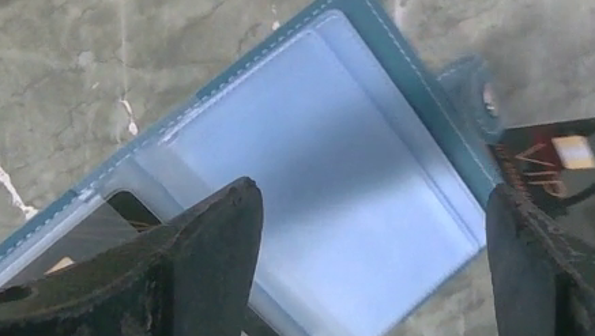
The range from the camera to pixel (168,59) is 17.0 centimetres.
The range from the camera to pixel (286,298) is 18.8 centimetres.
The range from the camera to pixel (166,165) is 17.0 centimetres.
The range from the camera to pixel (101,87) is 17.0 centimetres.
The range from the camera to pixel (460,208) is 18.8 centimetres.
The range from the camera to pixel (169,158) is 16.9 centimetres.
